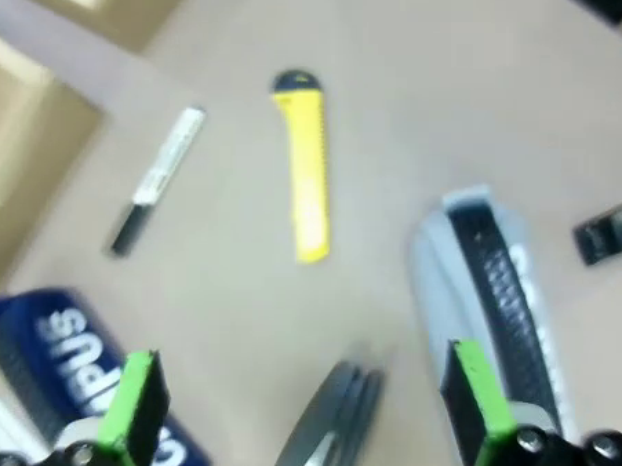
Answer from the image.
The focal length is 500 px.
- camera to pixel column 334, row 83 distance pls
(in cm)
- Around 38.2 cm.
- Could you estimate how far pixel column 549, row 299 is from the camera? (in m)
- Depth: 0.344 m.
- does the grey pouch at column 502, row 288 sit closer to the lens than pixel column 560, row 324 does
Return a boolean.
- True
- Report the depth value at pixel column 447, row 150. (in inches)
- Close to 14.4 in.
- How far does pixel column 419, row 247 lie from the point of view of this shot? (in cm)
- I'd estimate 33.5 cm.
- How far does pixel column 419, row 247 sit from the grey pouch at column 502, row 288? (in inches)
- The distance is about 3.1 in.
